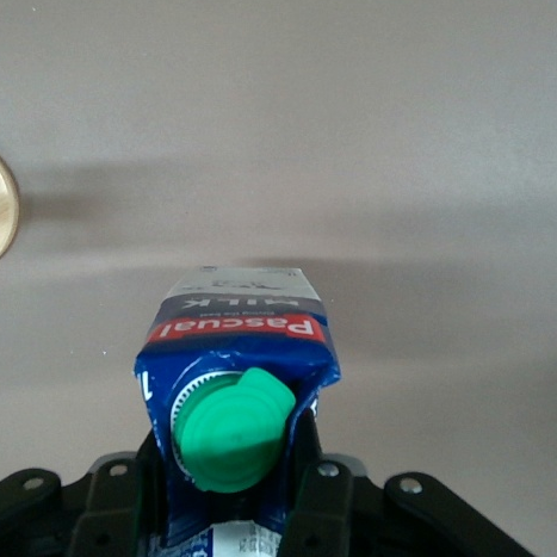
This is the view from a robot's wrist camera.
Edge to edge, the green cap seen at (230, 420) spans 3 centimetres.
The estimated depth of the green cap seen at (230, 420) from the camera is 12 centimetres.
